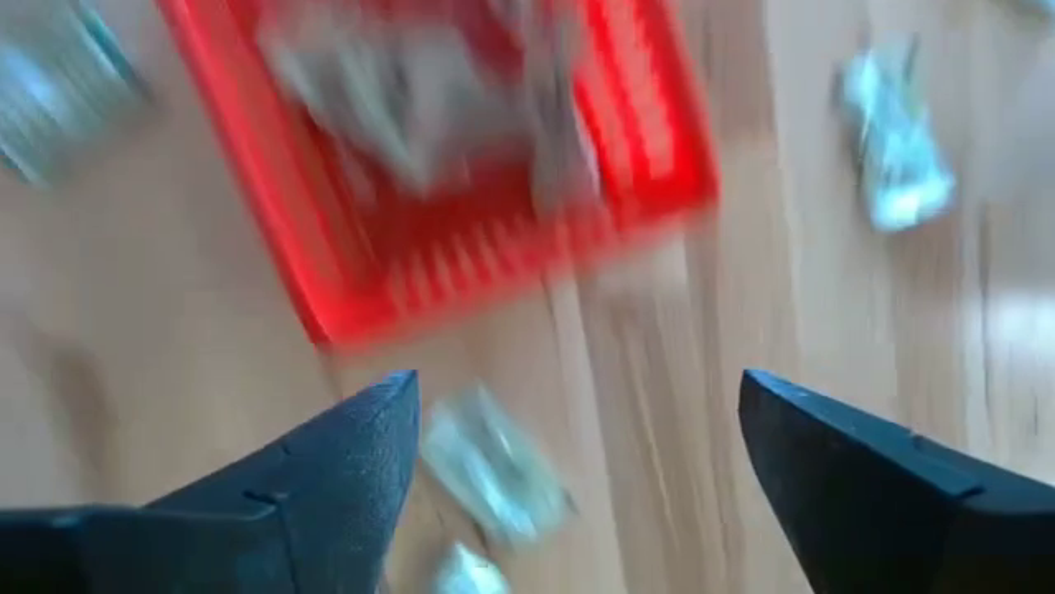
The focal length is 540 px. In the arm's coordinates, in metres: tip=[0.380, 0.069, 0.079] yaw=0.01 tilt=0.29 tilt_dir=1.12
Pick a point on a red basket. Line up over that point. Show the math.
Red basket: pixel (389, 264)
Going straight down, the gripper lands at: (532, 328)
Offset right in the picture ≈ -0.049 m
Offset up in the picture ≈ 0.023 m
Picture right, in the arm's axes = (cos(yaw), sin(yaw)) = (cos(0.01), sin(0.01)) = (1.000, 0.010)
Picture up, in the arm's axes = (-sin(yaw), cos(yaw)) = (-0.010, 1.000)
Move = offset right · picture right + offset up · picture up = -0.049 · (1.000, 0.010) + 0.023 · (-0.010, 1.000) = (-0.049, 0.023) m
Goal = tip + move = (0.380, 0.069) + (-0.049, 0.023) = (0.331, 0.092) m
Distance to move = √((-0.049)² + 0.023²) = 0.054 m
Lined up to begin with (within 0.02 m)? 0.054 ≥ 0.02, so no
